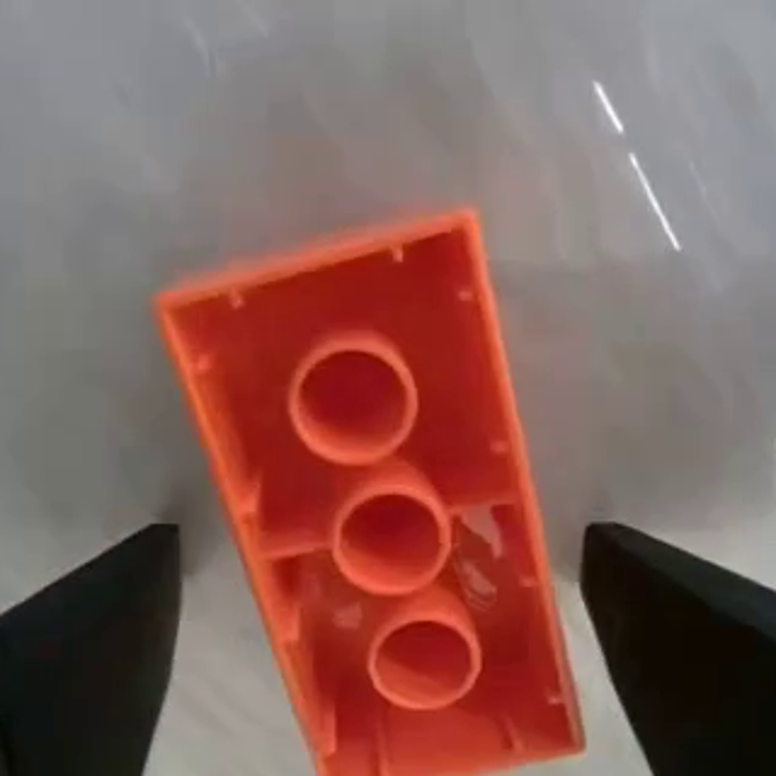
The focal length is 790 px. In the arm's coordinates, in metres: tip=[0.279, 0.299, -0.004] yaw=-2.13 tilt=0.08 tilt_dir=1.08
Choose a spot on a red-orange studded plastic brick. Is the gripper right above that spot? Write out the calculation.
Red-orange studded plastic brick: at (374, 505)
Spot straight below the gripper: (405, 562)
Gap right in the picture ≈ -0.004 m
Gap up in the picture ≈ 0.014 m
Picture right, in the arm's axes = (cos(yaw), sin(yaw)) = (cos(-2.13), sin(-2.13)) = (-0.531, -0.848)
Picture up, in the arm's axes = (-sin(yaw), cos(yaw)) = (0.848, -0.531)
Move = gap right × picture right + gap up × picture up = -0.004 × (-0.531, -0.848) + 0.014 × (0.848, -0.531) = (0.014, -0.004) m
Goal = tip + move = (0.279, 0.299) + (0.014, -0.004) = (0.293, 0.295) m
Length of the move = √(0.014² + (-0.004)²) = 0.015 m
Lined up (within 0.02 m)? 0.015 < 0.02, so yes
